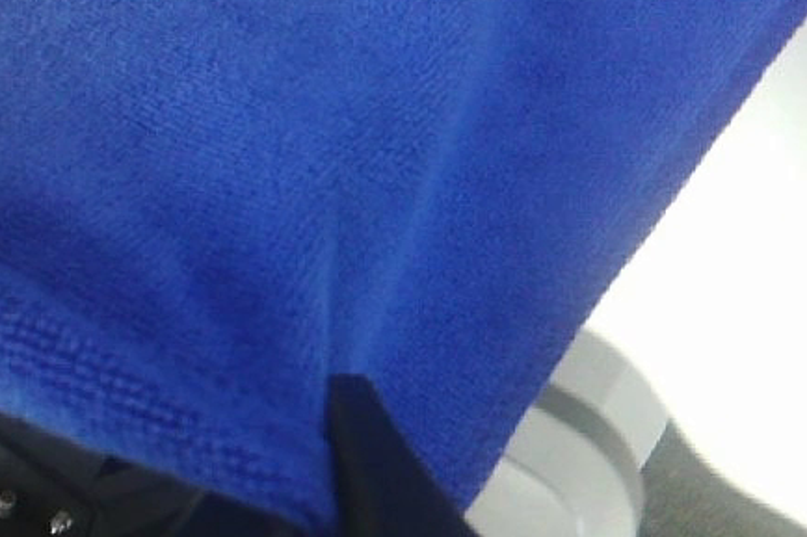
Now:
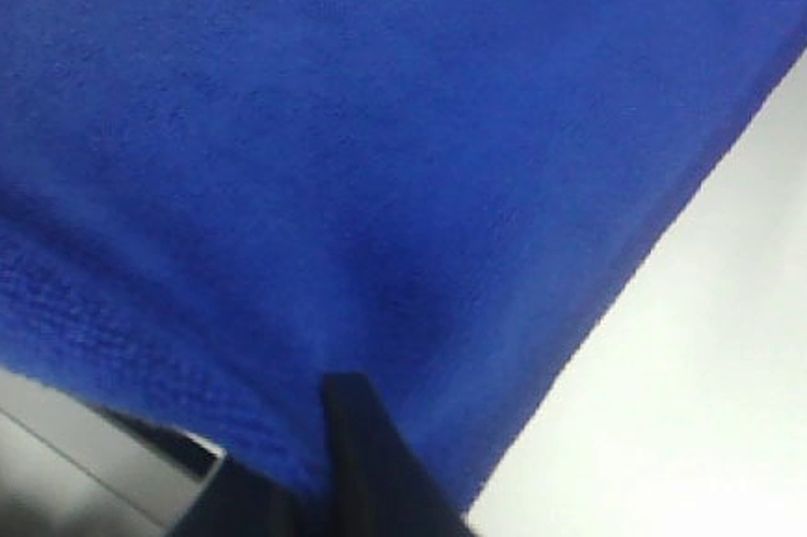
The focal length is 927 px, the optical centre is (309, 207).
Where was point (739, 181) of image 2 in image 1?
out of view
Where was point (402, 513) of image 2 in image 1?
on the gripper
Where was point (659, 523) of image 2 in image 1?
out of view
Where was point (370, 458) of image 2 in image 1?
on the gripper
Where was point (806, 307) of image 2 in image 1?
out of view
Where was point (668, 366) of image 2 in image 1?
out of view
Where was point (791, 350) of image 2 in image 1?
out of view
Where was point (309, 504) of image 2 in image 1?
on the gripper
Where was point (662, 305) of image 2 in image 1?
out of view
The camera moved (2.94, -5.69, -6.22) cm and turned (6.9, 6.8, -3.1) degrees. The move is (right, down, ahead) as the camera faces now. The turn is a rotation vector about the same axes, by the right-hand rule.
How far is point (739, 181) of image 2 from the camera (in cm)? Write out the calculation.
Match in image 1: out of view, so can't triangulate
Depth ≈ 31.3 cm
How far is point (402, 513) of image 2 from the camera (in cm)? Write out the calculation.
Match in image 1: it moves with the camera, so can't triangulate
Depth ≈ 8.5 cm
